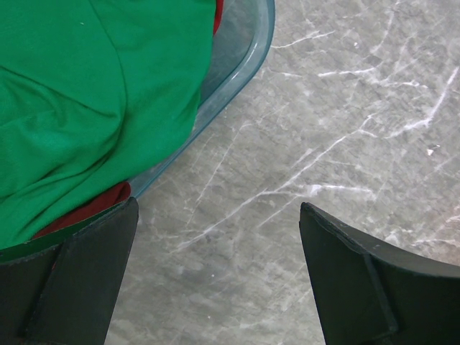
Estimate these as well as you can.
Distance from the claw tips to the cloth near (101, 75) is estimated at 11 cm.
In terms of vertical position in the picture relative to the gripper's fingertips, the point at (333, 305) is further down.
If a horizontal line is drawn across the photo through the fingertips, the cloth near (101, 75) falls above it.
